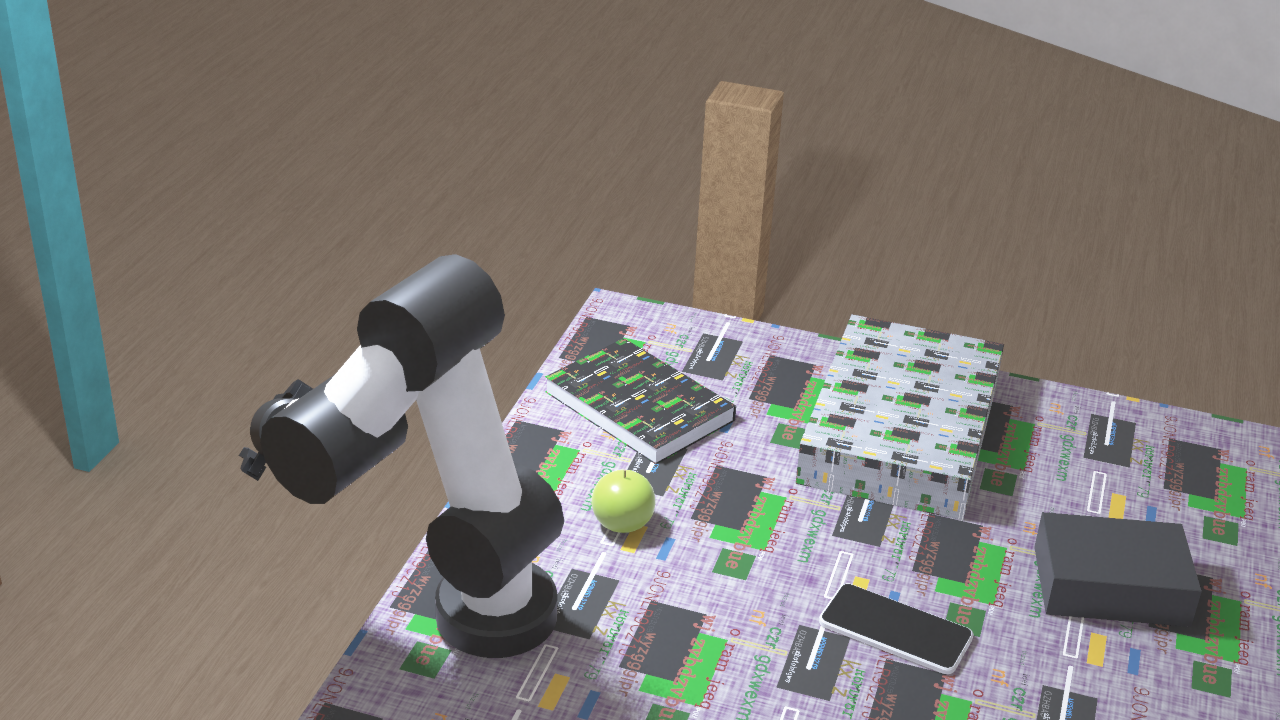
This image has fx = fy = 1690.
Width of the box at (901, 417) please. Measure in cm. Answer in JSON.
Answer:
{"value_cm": 19}
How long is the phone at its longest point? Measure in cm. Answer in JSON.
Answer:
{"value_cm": 14}
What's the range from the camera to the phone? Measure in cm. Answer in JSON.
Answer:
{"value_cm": 167}
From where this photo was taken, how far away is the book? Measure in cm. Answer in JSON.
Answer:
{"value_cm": 195}
